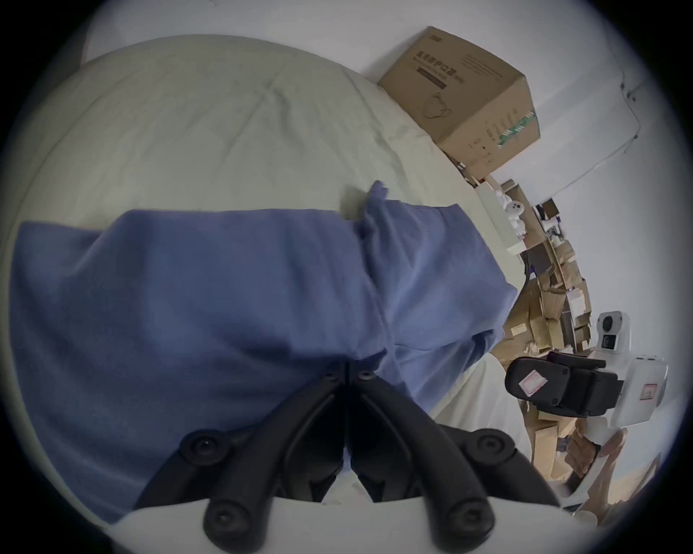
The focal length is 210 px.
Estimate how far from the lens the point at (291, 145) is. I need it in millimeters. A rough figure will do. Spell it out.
one hundred seventy-five millimetres
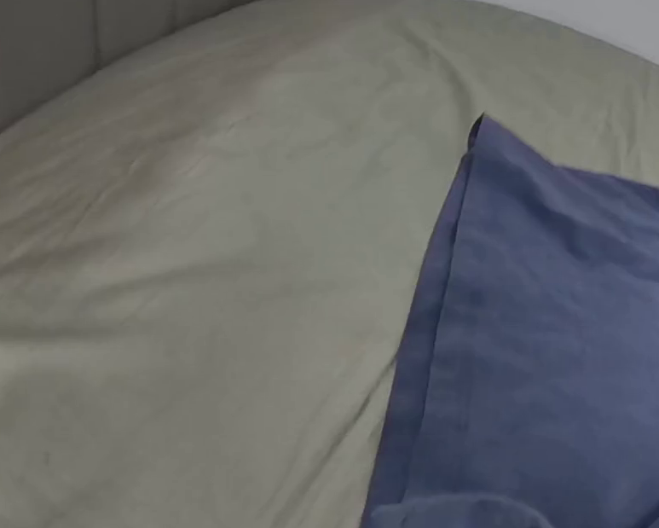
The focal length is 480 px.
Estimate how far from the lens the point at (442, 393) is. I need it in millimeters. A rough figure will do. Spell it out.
two hundred four millimetres
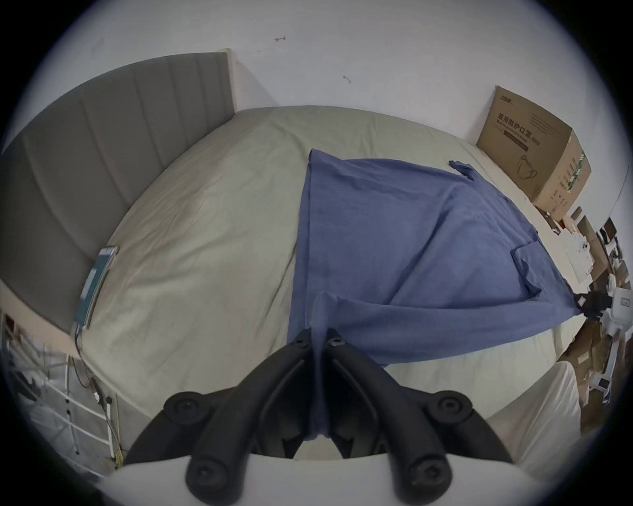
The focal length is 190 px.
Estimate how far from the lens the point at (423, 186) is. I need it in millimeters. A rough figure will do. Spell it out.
three hundred twenty-eight millimetres
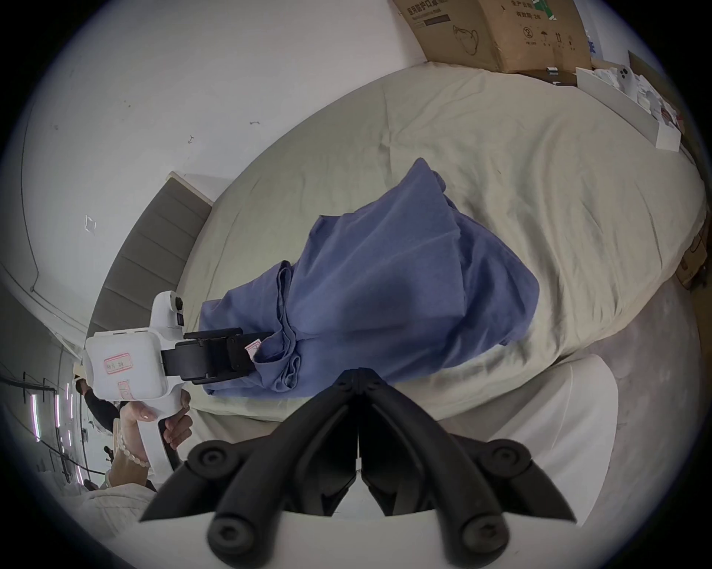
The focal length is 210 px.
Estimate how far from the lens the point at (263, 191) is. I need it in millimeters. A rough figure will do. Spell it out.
five hundred thirty-one millimetres
